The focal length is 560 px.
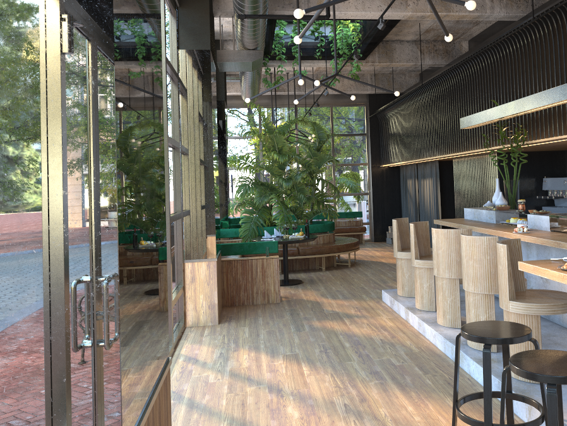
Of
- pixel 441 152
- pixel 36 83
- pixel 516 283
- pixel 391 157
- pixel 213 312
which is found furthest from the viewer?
pixel 391 157

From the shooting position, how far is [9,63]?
71.4 inches

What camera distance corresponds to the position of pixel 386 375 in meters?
4.74

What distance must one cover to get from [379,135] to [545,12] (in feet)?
31.2

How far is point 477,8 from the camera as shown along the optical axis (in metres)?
7.62

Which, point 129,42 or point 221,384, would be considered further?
point 221,384

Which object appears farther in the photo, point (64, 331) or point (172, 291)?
point (172, 291)

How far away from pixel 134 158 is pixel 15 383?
0.81 metres

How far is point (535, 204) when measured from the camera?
9.00 m

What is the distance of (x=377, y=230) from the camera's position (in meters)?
15.1

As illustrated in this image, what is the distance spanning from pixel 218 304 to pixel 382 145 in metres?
9.02

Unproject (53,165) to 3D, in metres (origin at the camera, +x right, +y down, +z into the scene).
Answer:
(-0.72, -0.15, 1.84)

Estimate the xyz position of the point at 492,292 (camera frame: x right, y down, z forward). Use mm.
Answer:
(1742, 668, 4592)

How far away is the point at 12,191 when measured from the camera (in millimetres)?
1834

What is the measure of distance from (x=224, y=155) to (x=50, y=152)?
8974 millimetres

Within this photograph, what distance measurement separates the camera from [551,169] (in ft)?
29.5

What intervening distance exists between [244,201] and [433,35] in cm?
511

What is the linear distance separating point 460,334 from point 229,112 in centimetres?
1226

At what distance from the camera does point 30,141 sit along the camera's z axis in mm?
1830

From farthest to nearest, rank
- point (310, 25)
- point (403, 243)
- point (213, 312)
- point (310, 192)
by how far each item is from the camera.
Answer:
point (310, 192), point (403, 243), point (213, 312), point (310, 25)

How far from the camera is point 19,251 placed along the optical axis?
1.84 meters

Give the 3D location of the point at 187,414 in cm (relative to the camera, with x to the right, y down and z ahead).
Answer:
(-67, 143, 424)

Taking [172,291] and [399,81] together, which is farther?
[399,81]
